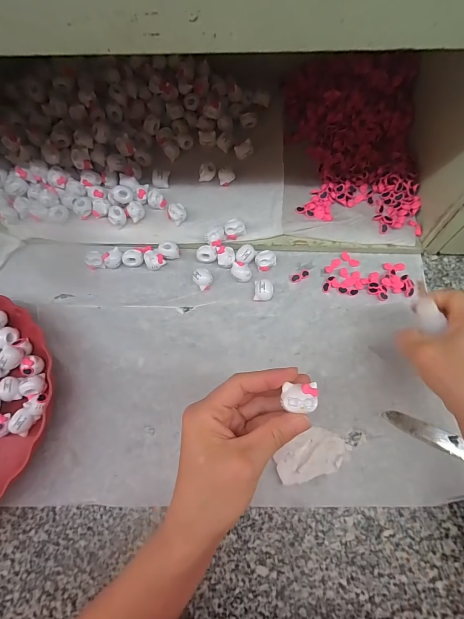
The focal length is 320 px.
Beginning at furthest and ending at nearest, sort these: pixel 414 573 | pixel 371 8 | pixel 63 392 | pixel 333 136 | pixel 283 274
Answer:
pixel 333 136, pixel 283 274, pixel 63 392, pixel 414 573, pixel 371 8

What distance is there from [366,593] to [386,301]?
11.22 inches

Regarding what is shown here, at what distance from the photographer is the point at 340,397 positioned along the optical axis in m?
0.34

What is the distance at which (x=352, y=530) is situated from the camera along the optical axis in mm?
298

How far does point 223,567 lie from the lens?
11.40 inches

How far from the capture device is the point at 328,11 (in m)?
0.19

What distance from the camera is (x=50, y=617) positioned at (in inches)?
11.05

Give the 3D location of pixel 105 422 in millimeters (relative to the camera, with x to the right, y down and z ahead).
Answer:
(-133, 119, 337)

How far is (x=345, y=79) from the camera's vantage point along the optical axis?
44.6cm

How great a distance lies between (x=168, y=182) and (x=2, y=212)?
0.21 metres

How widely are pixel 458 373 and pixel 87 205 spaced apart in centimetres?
43.6

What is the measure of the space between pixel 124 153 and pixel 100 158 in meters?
0.03

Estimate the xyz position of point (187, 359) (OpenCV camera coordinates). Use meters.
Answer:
(-0.051, 0.057, 0.364)

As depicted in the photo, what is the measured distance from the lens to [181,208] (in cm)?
40.7

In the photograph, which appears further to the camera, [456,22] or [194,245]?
[194,245]

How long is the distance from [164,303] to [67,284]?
131 millimetres

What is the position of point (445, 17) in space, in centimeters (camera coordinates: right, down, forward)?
(12.2, -16.6, 18.6)

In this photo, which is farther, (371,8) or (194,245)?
(194,245)

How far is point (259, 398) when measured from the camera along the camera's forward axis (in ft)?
0.82

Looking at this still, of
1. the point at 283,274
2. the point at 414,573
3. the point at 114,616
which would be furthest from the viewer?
the point at 283,274

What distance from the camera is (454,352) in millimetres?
255

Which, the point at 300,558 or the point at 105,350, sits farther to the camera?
the point at 105,350

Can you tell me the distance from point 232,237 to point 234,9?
229 millimetres
